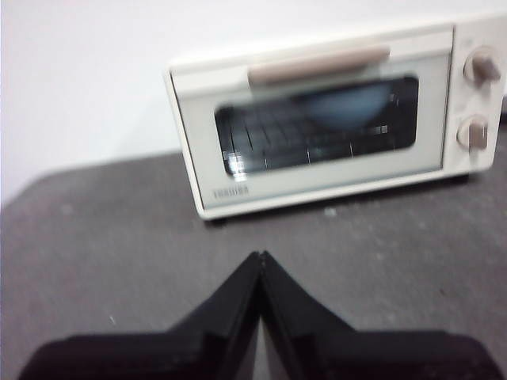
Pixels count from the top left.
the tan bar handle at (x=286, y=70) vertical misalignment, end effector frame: up: 2.3 inches
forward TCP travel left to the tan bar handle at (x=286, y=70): 9.9 inches
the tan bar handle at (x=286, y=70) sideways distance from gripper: right: 1.0 inches
